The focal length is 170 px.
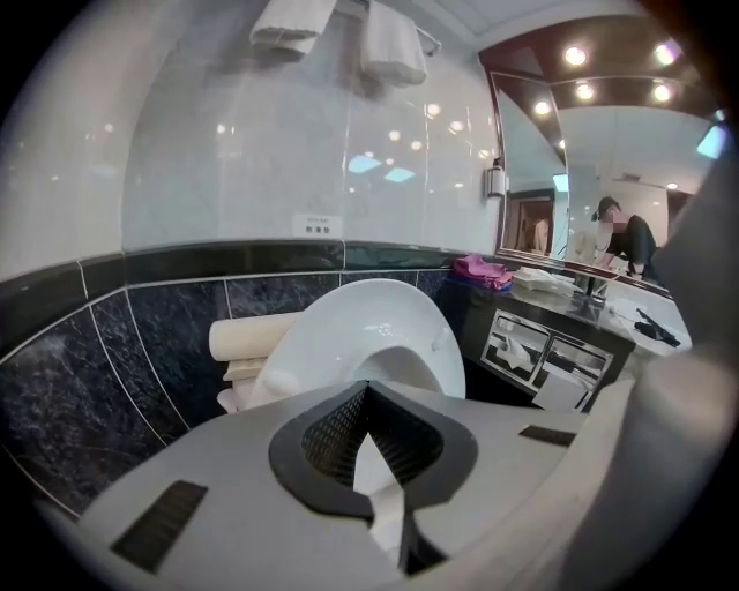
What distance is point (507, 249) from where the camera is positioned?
64.5 centimetres

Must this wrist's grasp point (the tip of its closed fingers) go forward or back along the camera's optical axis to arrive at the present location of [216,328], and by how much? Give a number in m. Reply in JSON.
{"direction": "forward", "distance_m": 0.125}

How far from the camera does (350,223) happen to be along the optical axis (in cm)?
35.4

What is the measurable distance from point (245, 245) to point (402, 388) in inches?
12.96

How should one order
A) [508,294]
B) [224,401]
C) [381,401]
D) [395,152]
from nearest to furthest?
[381,401]
[224,401]
[395,152]
[508,294]

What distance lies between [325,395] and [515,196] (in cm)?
99.9

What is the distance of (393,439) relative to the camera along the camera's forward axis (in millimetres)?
76

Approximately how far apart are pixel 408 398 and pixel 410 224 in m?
0.425

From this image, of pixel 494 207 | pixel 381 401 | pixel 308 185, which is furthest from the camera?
pixel 494 207

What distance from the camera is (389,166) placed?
0.355 metres

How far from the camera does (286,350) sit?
0.519ft

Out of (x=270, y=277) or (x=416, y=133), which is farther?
(x=416, y=133)

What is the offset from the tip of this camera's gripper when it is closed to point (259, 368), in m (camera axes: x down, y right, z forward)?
(0.067, -0.176, 0.129)

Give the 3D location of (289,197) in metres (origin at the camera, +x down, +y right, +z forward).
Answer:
(-0.176, -0.141, 0.286)

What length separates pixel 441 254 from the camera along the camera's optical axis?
1.658 ft

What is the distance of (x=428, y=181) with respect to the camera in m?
0.416

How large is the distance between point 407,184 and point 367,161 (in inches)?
4.57

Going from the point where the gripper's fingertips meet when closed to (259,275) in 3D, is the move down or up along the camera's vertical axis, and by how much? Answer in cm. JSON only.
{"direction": "up", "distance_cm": 8.6}

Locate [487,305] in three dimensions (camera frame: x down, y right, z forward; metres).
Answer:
(0.034, 0.336, 0.423)

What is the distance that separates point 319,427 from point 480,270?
58.6 centimetres

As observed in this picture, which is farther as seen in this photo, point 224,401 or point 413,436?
point 224,401

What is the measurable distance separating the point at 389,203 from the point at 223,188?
34.3 centimetres

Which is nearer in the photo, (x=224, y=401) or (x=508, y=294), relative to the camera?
(x=224, y=401)

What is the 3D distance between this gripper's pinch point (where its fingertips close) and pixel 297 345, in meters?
0.091

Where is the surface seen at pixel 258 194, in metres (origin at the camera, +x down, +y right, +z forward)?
(-0.176, -0.191, 0.259)

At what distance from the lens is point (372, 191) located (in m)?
0.355

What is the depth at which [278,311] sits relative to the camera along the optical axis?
1.097 ft
